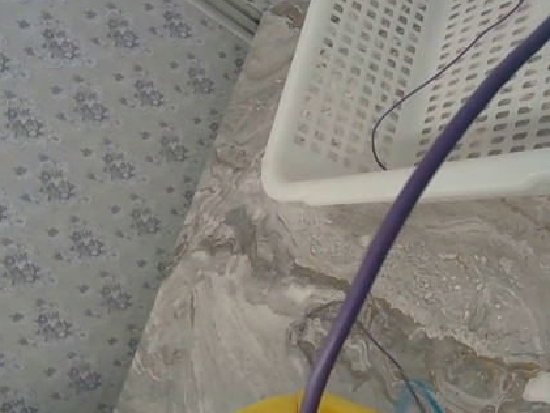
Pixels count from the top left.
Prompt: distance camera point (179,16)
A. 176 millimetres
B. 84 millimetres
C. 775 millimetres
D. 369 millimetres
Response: C

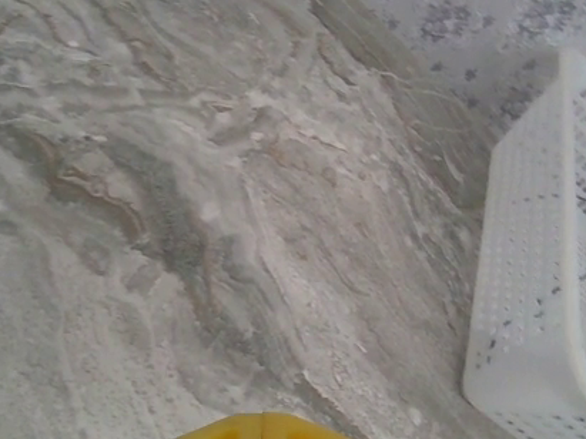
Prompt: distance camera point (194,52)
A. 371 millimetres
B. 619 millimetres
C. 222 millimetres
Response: A

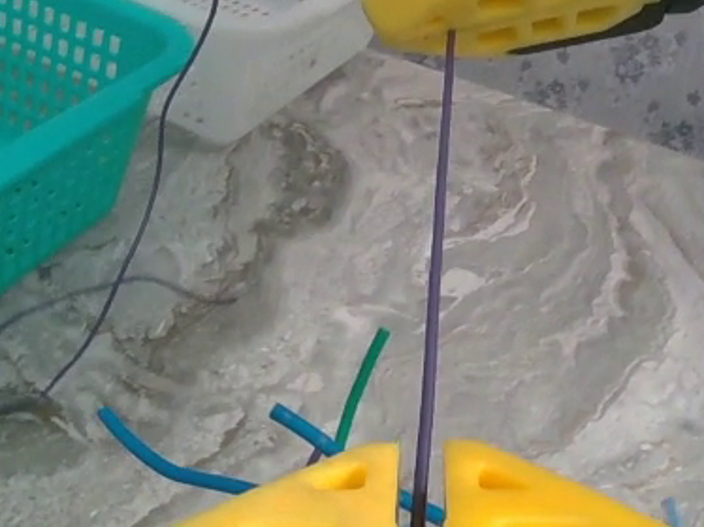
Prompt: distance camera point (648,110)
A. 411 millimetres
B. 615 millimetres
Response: B

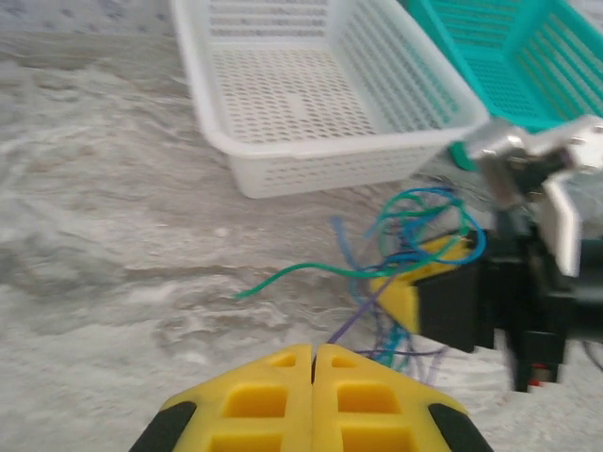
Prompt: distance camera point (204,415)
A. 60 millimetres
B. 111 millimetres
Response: A

